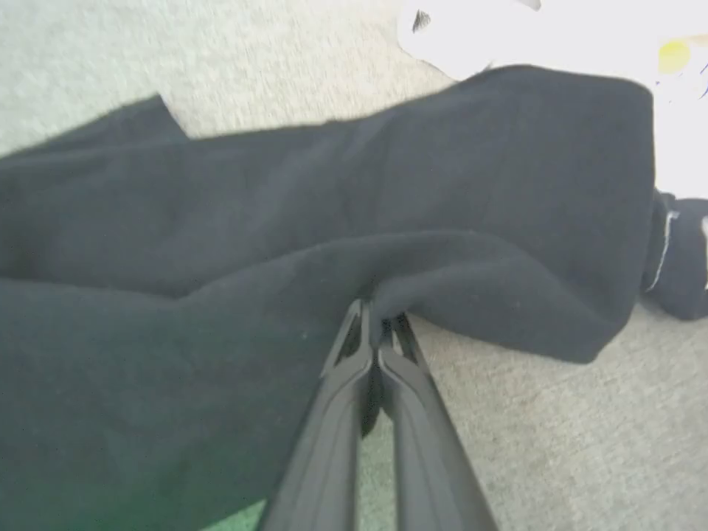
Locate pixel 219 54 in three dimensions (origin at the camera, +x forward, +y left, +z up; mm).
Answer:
(195, 71, 111)

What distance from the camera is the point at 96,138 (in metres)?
0.123

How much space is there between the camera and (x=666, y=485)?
12.4cm

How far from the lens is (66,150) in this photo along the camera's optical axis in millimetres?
114

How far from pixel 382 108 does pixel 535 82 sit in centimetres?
8.4

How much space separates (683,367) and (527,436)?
8.7cm

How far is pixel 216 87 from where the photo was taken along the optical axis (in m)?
0.181

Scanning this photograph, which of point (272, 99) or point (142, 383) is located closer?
point (142, 383)

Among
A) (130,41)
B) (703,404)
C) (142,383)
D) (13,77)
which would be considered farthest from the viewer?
(130,41)

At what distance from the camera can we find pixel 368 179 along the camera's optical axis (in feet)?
0.398

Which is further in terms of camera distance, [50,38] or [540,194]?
[50,38]

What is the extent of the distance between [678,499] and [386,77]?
0.238m

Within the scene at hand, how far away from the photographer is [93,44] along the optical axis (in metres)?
0.186

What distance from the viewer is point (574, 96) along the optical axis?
0.125 metres

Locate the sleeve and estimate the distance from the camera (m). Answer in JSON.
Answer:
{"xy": [214, 244], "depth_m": 0.110}

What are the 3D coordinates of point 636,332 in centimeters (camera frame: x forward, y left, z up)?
(14.4, -11.9, -2.9)

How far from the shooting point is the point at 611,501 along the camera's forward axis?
0.119 m

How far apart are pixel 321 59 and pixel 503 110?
12.3 centimetres
